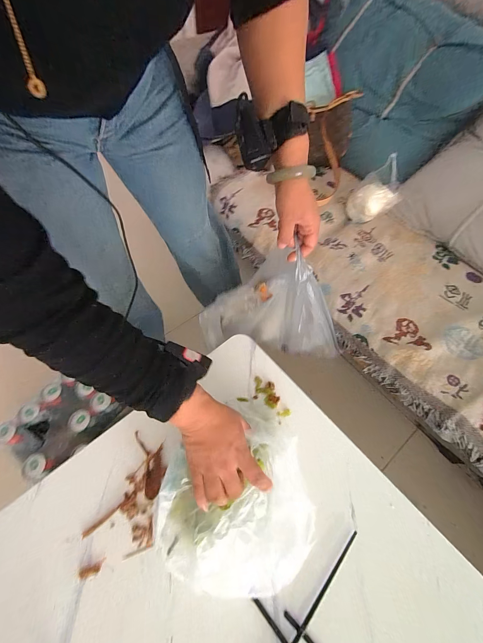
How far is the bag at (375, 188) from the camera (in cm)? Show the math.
Endpoints: (346, 216), (397, 171)
Physical size ~ 19.5 cm
Size in pixels = sqrt((397 - 346)**2 + (216 - 171)**2) = 68 px
Focal length ~ 260 px
Depth = focal length * physical size / size in pixels = 260 * 19.5 / 68 = 74.6 cm
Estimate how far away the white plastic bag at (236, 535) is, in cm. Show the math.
Endpoints: (238, 401), (236, 599)
Physical size ~ 28.3 cm
Size in pixels = sqrt((238 - 236)**2 + (599 - 401)**2) = 198 px
Depth = focal length * physical size / size in pixels = 260 * 28.3 / 198 = 37.2 cm
